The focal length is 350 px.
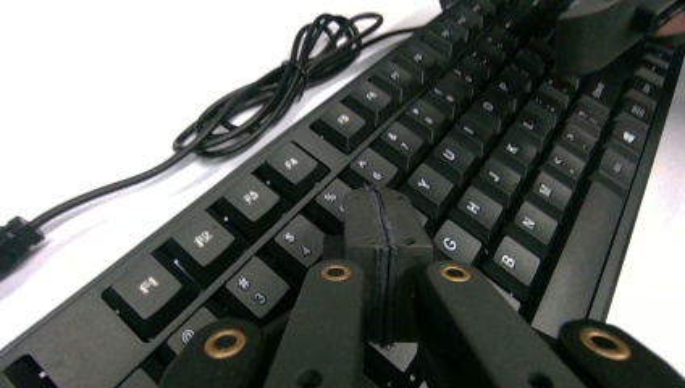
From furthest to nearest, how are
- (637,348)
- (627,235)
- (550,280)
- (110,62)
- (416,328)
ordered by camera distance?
(110,62)
(627,235)
(550,280)
(416,328)
(637,348)

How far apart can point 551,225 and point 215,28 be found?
189 millimetres

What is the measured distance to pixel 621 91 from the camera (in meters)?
0.185

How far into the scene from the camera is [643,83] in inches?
7.39

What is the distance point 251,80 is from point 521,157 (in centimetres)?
12.8

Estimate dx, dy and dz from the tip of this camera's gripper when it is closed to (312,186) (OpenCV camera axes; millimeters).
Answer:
(-20, -10, 9)

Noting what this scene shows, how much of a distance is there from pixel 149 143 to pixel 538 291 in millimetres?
157

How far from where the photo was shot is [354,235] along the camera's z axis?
0.261 feet

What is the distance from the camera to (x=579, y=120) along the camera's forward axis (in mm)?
162

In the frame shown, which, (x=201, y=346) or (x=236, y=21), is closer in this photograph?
(x=201, y=346)

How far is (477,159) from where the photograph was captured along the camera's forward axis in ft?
0.459

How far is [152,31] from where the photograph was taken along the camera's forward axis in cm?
18.2

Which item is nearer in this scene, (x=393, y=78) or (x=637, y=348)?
(x=637, y=348)

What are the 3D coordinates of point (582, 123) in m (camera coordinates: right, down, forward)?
(0.111, -0.033, 0.161)

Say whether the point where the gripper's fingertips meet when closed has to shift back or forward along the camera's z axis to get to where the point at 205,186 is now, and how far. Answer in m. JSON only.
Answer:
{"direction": "forward", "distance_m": 0.023}

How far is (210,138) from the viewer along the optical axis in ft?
0.464

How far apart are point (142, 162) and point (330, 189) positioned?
78 mm

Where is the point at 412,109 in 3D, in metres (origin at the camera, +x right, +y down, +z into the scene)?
(0.029, -0.035, 0.146)

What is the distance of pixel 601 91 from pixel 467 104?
0.079 metres

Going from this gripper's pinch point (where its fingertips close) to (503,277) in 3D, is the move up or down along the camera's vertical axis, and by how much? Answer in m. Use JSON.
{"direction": "down", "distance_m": 0.020}

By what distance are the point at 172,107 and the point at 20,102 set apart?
59mm

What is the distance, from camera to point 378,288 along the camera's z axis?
0.077 meters

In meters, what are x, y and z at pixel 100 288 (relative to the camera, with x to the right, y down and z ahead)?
(-0.066, 0.026, 0.094)

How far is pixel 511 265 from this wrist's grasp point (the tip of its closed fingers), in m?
0.049

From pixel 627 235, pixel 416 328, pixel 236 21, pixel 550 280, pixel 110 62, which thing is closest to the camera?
pixel 416 328

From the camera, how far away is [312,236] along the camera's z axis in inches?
4.28

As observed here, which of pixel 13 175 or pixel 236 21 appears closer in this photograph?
pixel 13 175
